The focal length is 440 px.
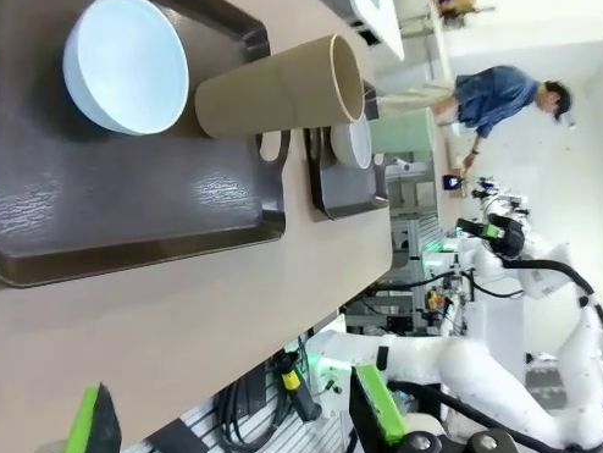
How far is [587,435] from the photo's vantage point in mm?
737

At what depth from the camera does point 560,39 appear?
3.340 m

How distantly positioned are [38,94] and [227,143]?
24.7cm

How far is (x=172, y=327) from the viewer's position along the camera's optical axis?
1.318ft

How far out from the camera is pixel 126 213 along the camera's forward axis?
0.354 meters

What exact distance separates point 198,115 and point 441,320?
2323 mm

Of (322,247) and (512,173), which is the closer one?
(322,247)

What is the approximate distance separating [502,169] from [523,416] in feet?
15.844

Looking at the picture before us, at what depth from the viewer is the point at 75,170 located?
0.308 m

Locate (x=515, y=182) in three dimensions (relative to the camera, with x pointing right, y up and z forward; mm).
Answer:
(2620, 537, 4975)

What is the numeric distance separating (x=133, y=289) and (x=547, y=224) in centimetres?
536.7

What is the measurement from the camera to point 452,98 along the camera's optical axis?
8.447ft

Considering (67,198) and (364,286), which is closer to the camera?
(67,198)

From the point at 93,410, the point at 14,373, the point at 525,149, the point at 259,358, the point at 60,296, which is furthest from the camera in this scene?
the point at 525,149

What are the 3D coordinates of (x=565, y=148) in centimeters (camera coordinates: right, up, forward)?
(314.3, 92.3, 456.5)

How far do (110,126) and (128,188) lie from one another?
8.0 cm

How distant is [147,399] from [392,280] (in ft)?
7.338

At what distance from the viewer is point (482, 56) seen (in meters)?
3.779

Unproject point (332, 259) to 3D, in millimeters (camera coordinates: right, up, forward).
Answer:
(55, -57, 771)

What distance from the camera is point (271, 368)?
0.825m

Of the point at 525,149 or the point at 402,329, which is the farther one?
the point at 525,149

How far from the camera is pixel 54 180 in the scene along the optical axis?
0.954 ft

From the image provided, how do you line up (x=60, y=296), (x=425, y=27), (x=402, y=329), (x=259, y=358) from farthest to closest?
(x=425, y=27) > (x=402, y=329) > (x=259, y=358) > (x=60, y=296)
